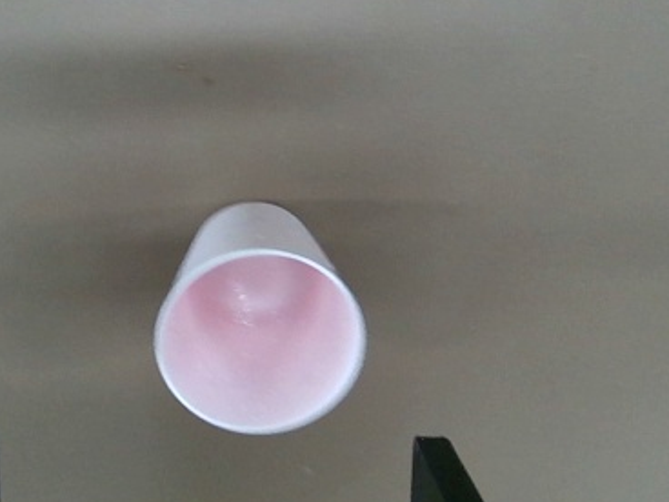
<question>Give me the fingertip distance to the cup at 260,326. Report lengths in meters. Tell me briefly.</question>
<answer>It measures 0.164 meters.</answer>
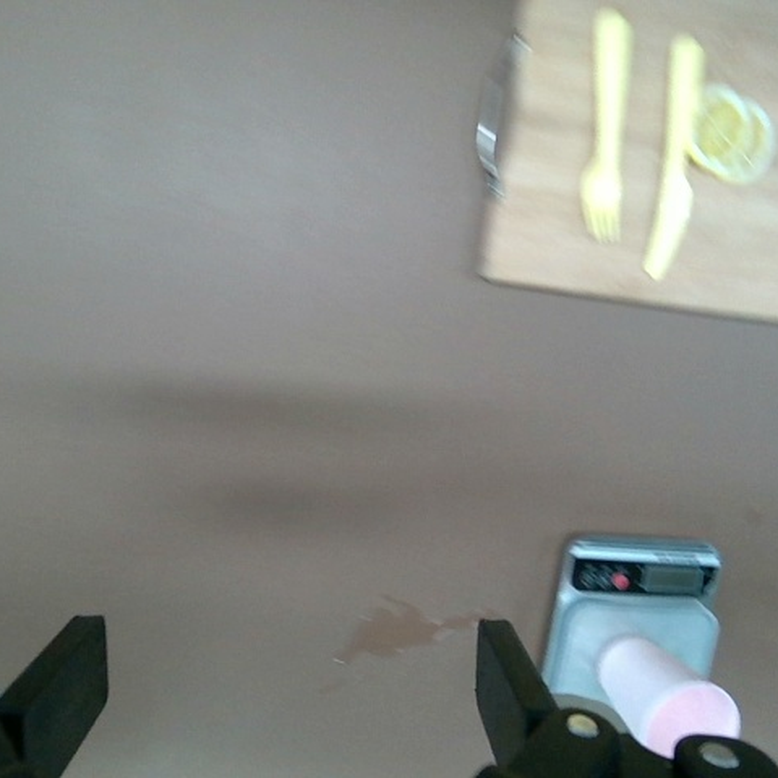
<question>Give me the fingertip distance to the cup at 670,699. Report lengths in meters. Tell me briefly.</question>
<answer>It measures 0.414 meters.</answer>
